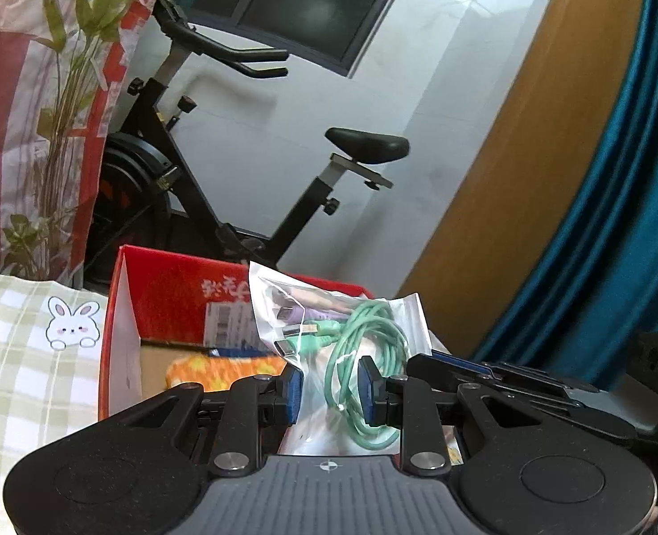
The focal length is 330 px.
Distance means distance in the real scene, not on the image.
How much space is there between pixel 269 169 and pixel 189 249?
0.424 metres

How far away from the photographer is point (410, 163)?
1.109 m

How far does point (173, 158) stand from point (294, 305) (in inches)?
35.82

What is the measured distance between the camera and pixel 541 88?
578 mm

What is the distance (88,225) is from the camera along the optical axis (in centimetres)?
77.0

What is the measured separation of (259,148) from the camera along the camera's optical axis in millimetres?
1163

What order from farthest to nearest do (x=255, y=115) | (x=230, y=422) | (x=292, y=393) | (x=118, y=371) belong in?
(x=255, y=115)
(x=118, y=371)
(x=292, y=393)
(x=230, y=422)

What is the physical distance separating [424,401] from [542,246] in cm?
87.9

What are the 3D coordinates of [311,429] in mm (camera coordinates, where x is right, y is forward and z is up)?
(-8, 143, -76)

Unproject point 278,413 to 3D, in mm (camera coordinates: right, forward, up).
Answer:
(-15, 93, -44)

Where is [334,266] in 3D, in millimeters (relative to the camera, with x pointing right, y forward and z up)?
(22, 1429, 3)

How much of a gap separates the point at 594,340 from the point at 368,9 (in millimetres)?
1418

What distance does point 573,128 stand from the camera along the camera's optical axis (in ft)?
2.032

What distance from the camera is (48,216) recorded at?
551mm

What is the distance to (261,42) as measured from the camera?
1016mm

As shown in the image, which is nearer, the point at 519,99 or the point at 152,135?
the point at 519,99

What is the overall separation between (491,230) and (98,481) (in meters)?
0.824

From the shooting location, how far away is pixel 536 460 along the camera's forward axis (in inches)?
1.98

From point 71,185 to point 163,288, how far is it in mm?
580

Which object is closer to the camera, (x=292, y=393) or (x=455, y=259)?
(x=292, y=393)

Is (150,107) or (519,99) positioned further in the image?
(150,107)

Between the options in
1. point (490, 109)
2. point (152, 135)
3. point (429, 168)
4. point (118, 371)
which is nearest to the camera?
point (118, 371)

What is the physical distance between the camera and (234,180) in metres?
1.196
